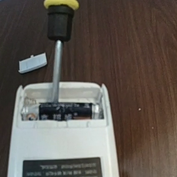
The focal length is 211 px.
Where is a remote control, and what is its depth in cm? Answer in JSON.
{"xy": [63, 143], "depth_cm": 10.1}
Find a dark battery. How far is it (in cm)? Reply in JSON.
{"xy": [66, 110], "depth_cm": 11.3}
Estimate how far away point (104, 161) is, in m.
0.095
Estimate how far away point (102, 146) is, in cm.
10.0
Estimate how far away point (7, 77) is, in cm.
35.2
